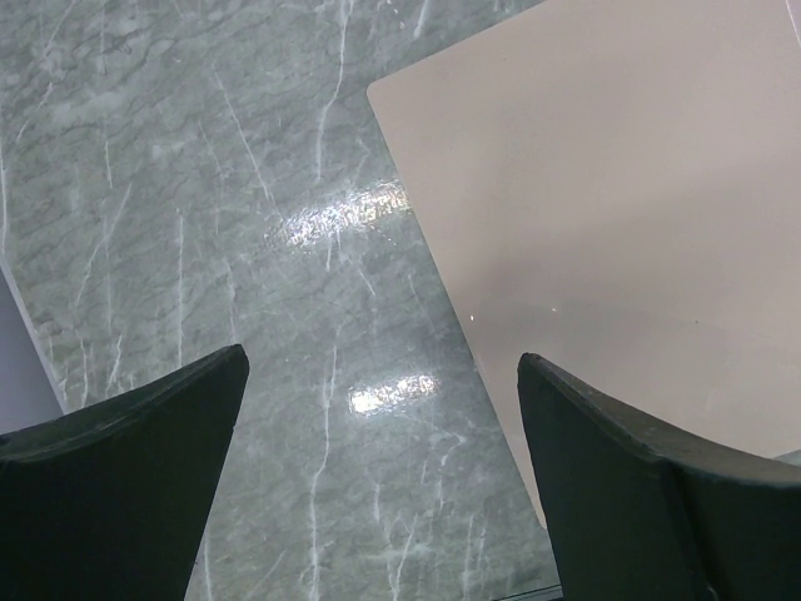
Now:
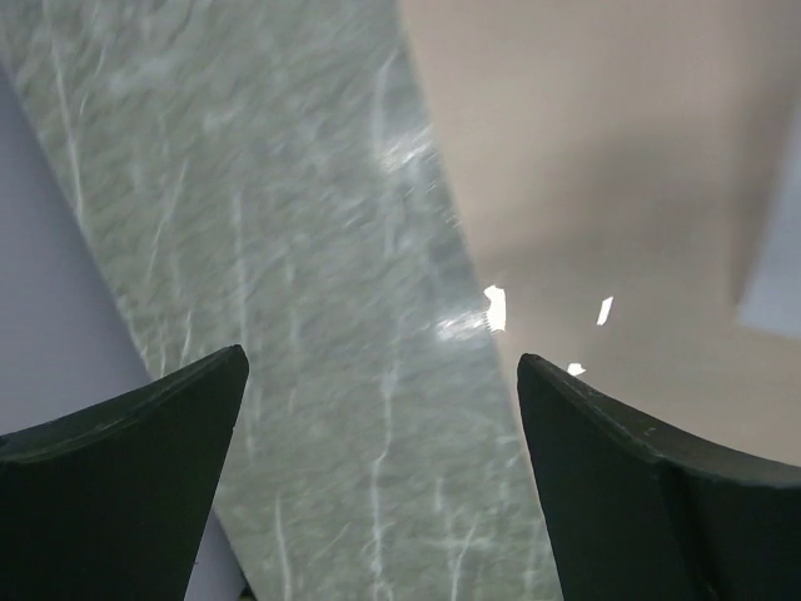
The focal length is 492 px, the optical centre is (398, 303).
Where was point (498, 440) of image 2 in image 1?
[431, 438]
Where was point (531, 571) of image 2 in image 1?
[468, 572]
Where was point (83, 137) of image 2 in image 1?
[17, 162]
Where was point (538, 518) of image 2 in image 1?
[472, 514]
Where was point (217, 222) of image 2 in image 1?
[158, 244]
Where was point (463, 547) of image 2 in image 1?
[402, 557]
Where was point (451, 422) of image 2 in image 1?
[387, 426]
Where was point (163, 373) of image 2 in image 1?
[84, 401]
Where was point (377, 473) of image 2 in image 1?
[315, 489]
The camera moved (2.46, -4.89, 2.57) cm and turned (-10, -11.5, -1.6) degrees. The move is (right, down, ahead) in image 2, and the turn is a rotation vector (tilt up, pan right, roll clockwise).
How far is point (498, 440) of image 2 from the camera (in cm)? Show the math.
Same point in image 1: (431, 438)
Lens distortion: small
With the camera's turn undone = (431, 438) rotated by (10, 11.5, 1.6) degrees = (528, 354)
Shift in y = 354 - 440 = -86 px
Pixels from centre = 354 - 303 = 51 px
Depth = (focal length × move down - pixels from centre × move ahead) / shift = (492 × (-4.89) - 51 × 2.57) / (-86) = (-2405.88 - 131.07) / (-86) = -2536.95 / (-86) = 29.5 cm
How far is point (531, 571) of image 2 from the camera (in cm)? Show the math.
Same point in image 1: (468, 572)
Lens distortion: small
With the camera's turn undone = (468, 572) rotated by (10, 11.5, 1.6) degrees = (557, 482)
Shift in y = 482 - 571 = -89 px
Pixels from centre = 482 - 303 = 179 px
Depth = (focal length × move down - pixels from centre × move ahead) / shift = (492 × (-4.89) - 179 × 2.57) / (-89) = (-2405.88 - 460.03) / (-89) = -2865.91 / (-89) = 32.2 cm
